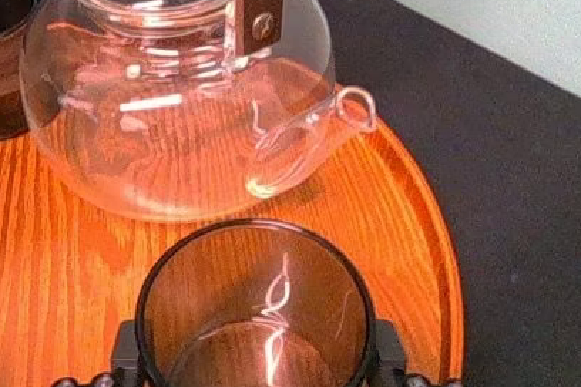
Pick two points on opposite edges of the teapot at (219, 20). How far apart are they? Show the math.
Physical size ≈ 13.0 cm
Edge pixels: (32, 20), (325, 20)
Size in pixels = 325 − 32 = 293 px
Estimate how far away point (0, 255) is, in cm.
24.3
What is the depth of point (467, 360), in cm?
20.7
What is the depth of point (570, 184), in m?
0.27
